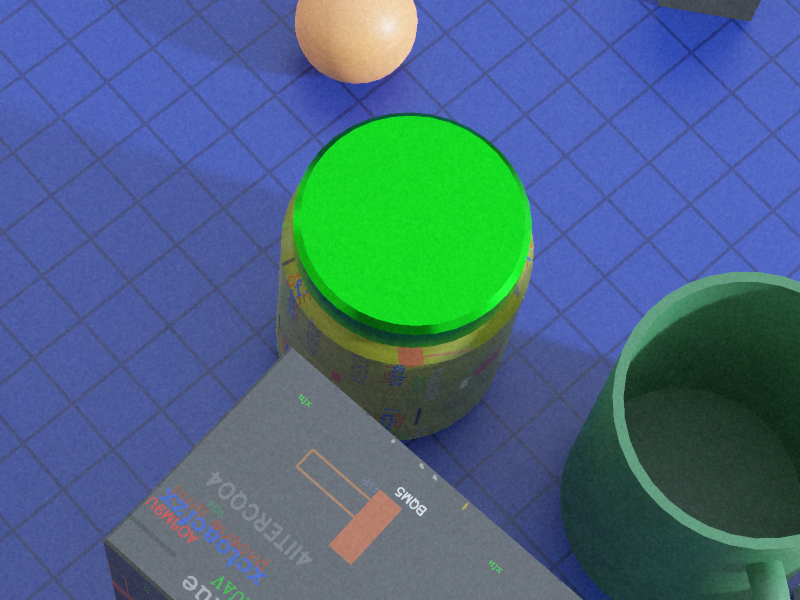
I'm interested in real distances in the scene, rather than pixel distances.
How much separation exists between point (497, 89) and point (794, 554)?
0.693ft

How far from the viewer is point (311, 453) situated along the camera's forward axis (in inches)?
20.60

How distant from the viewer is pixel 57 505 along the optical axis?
27.03 inches

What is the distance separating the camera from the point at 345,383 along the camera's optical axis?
25.69 inches

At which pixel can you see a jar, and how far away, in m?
(405, 268), 0.613 m

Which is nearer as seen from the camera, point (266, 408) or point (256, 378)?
point (266, 408)

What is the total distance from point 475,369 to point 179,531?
0.158 m

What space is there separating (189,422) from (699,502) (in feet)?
0.528

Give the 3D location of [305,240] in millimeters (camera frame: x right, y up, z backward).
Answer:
(-26, 16, -614)

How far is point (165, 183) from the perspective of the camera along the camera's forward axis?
0.725 meters

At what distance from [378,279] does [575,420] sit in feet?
0.402

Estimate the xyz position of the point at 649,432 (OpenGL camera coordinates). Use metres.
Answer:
(0.079, -0.042, -0.704)

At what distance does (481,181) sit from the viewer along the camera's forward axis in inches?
24.54

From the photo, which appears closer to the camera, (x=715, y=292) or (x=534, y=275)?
(x=715, y=292)

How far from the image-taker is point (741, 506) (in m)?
0.698

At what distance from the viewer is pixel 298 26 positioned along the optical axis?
721mm

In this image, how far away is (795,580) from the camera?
69.5 cm
